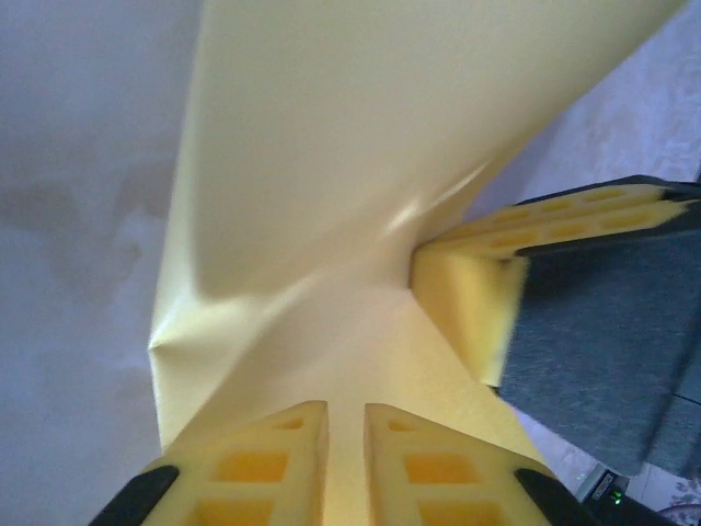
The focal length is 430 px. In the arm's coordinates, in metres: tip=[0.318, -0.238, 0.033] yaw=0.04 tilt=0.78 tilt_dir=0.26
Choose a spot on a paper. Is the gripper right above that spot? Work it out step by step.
Paper: at (346, 126)
Going straight down, the gripper lands at: (296, 390)
Offset right in the picture ≈ 0.014 m
Offset up in the picture ≈ 0.061 m
Picture right, in the arm's axes = (cos(yaw), sin(yaw)) = (cos(0.04), sin(0.04)) = (0.999, 0.040)
Picture up, in the arm's axes = (-sin(yaw), cos(yaw)) = (-0.040, 0.999)
Move = offset right × picture right + offset up × picture up = 0.014 × (0.999, 0.040) + 0.061 × (-0.040, 0.999) = (0.012, 0.061) m
Target = tip + move = (0.318, -0.238) + (0.012, 0.061) = (0.330, -0.177) m
Distance to move = √(0.012² + 0.061²) = 0.062 m
Lined up (within 0.02 m)? 0.062 ≥ 0.02, so no
